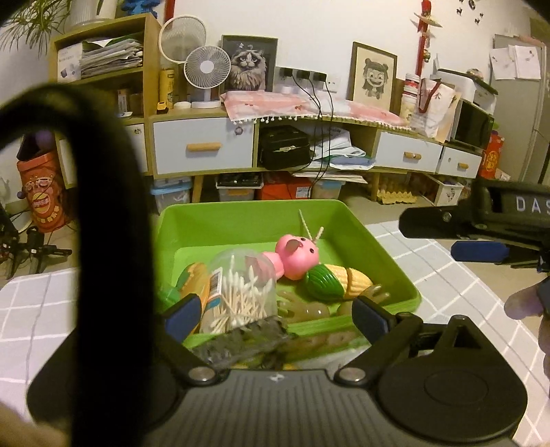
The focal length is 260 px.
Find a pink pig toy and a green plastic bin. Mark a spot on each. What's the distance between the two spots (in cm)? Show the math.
Pink pig toy: at (296, 253), depth ~ 28.7 cm
Green plastic bin: at (193, 231), depth ~ 33.5 cm
Offset in the image plane ~ 13.7 cm
Depth offset = 33.5 - 28.7 = 4.8 cm
Total distance = sqrt(offset in the image plane**2 + depth offset**2) = sqrt(13.7**2 + 4.8**2) = 14.5 cm
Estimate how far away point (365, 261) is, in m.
0.304
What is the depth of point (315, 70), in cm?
101.8
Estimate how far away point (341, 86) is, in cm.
110.0
